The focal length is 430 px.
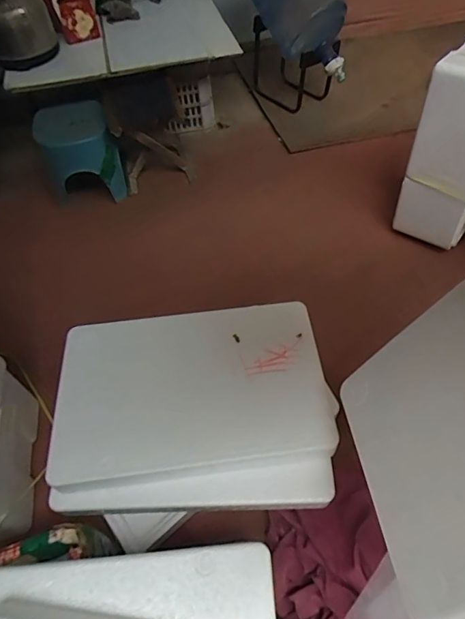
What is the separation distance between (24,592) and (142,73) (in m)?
1.226

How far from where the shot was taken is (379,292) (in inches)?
44.62

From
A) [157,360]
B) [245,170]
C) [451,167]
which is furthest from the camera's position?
[245,170]

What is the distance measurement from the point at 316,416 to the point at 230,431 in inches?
5.64

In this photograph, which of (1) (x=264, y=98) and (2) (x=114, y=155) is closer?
(2) (x=114, y=155)

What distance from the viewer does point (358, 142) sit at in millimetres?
1576

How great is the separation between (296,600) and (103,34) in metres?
1.578

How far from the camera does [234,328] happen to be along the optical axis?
2.673 feet

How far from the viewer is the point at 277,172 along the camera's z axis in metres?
1.547

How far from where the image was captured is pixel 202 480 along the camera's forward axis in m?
0.715

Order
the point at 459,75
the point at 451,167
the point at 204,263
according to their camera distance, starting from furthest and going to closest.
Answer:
the point at 204,263 > the point at 451,167 > the point at 459,75

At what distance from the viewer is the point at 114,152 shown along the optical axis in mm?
1326

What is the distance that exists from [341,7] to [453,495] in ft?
5.305

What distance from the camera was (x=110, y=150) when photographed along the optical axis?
1.312 metres

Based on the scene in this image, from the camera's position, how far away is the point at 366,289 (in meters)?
1.146

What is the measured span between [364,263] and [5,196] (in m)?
1.101

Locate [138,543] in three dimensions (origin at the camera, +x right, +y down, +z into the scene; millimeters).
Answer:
(-171, 426, 800)

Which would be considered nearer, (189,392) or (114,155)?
(189,392)

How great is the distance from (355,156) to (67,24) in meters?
1.022

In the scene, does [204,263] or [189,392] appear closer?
[189,392]

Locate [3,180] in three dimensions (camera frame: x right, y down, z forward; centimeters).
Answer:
(-69.9, -39.6, 134.7)

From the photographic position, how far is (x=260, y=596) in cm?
62.1

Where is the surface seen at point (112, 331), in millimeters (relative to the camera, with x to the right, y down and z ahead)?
(-225, 42, 824)
